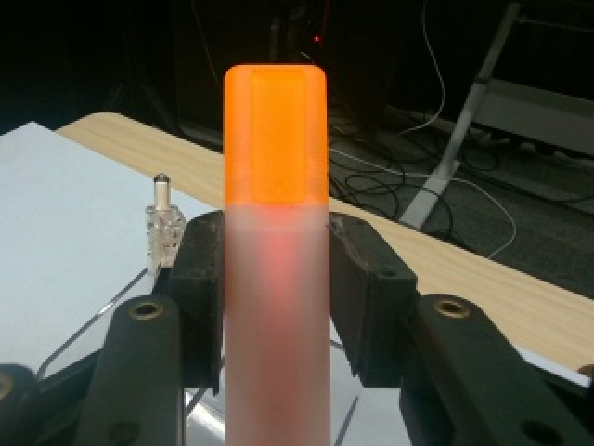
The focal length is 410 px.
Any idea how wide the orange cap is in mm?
Approx. 22 millimetres
